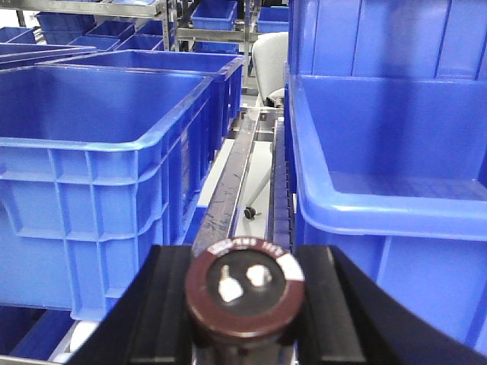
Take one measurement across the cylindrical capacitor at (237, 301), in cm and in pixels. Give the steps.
Real size ≈ 2.5 cm
Opposite edges: (187, 301), (302, 301)
Size in the image = 302 − 187 = 115 px
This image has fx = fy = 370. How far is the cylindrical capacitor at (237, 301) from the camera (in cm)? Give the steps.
Depth = focal length × real size ÷ size in the image = 370 × 2.5 ÷ 115 = 8.0 cm
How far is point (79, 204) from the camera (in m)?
0.279
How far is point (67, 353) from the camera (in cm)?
31.0
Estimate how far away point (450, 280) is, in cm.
21.5
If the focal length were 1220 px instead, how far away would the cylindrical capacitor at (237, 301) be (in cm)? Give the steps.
Depth = focal length × real size ÷ size in the image = 1220 × 2.5 ÷ 115 = 26.5 cm
